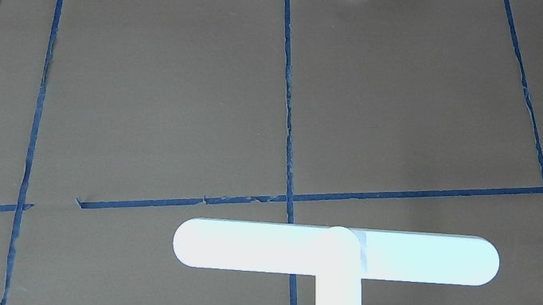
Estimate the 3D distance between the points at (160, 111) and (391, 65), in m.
0.391
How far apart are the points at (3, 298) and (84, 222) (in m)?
0.140
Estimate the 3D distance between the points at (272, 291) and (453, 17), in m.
0.566
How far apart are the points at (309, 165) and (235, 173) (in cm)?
11.5
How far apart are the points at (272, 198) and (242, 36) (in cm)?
29.9
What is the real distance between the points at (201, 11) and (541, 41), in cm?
60.1
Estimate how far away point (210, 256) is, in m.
0.462
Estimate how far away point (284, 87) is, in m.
0.916
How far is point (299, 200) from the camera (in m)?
0.836
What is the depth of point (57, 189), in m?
0.824
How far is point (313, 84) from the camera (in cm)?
91.7
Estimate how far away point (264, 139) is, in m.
0.876
